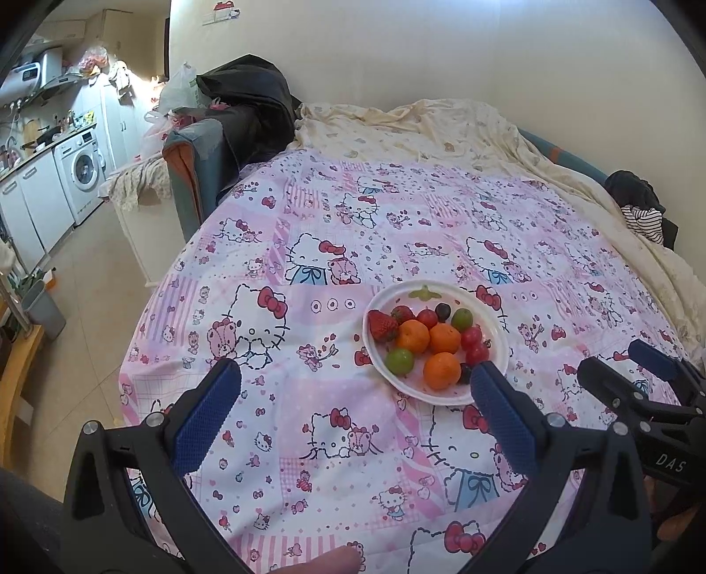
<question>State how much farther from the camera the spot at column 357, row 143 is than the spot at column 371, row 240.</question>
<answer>about 0.538 metres</answer>
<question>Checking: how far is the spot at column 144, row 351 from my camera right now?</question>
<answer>about 0.242 metres</answer>
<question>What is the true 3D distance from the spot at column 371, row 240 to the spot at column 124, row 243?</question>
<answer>about 0.955 metres</answer>
